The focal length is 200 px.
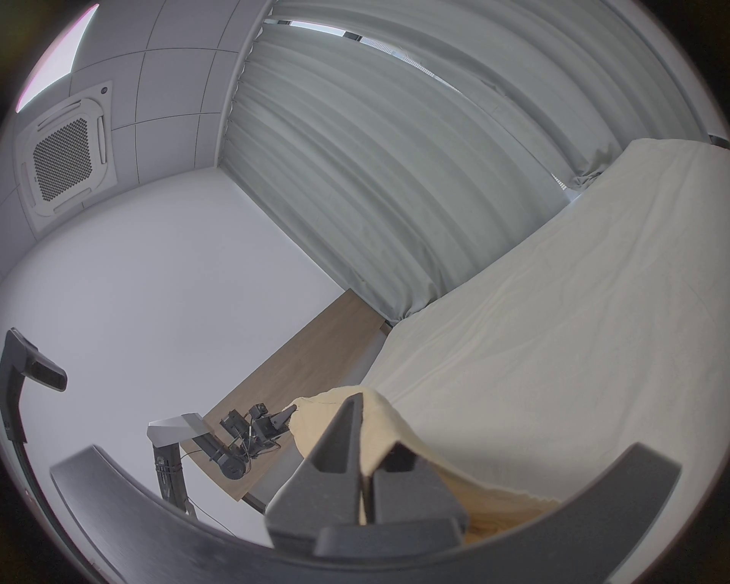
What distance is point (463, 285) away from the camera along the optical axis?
1.090 meters

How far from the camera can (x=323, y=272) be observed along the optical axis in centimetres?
163.4

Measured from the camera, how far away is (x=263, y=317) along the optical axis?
117.1 cm

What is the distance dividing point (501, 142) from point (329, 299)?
1459mm

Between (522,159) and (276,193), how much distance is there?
169.3 centimetres

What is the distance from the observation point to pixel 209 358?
869mm

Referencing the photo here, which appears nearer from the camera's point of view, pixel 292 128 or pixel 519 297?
pixel 519 297

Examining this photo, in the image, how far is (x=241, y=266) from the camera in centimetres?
127.6

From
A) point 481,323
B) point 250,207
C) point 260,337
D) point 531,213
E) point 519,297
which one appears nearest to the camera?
point 519,297

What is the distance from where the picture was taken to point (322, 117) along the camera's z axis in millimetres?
983

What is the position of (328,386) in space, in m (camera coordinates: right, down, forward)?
(-0.210, 0.543, 1.071)

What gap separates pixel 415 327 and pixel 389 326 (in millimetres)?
418

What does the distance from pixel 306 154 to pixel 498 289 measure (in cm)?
138.3

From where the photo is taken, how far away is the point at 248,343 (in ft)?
3.385

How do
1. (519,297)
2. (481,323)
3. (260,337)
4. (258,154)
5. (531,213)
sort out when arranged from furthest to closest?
(258,154), (260,337), (531,213), (481,323), (519,297)

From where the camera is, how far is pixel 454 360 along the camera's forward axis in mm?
609

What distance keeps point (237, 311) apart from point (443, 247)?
1.319 m

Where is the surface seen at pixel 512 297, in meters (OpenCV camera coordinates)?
(0.517, 0.019, 0.593)

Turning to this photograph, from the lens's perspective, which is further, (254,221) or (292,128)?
(254,221)

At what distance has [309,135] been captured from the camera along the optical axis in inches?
43.36

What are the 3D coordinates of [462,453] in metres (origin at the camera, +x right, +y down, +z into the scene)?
(0.200, 0.331, 0.310)

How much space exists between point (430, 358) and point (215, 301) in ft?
4.115
